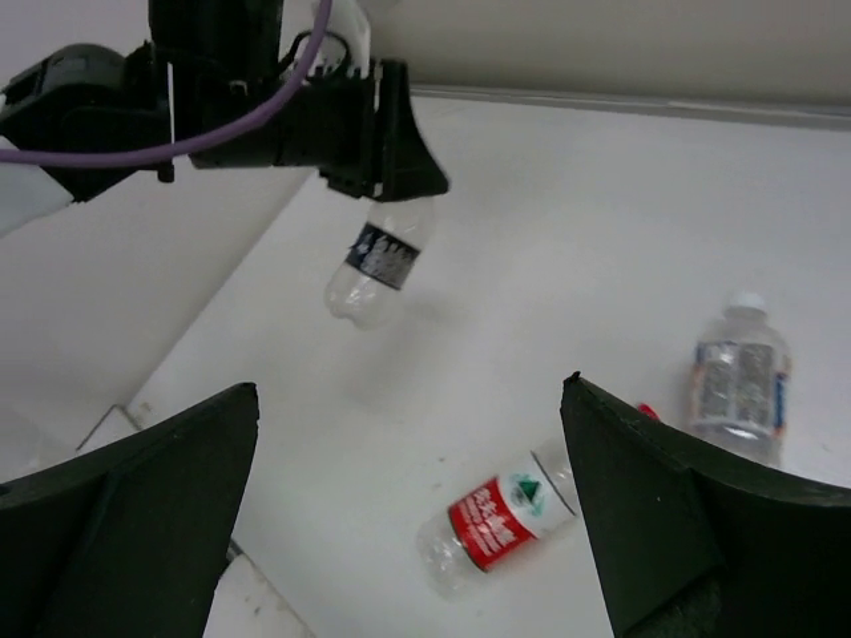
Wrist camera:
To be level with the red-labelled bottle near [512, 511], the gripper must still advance 7.1 centimetres.
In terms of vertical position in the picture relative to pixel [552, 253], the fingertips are further down.
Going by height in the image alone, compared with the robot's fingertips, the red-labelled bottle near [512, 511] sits lower.
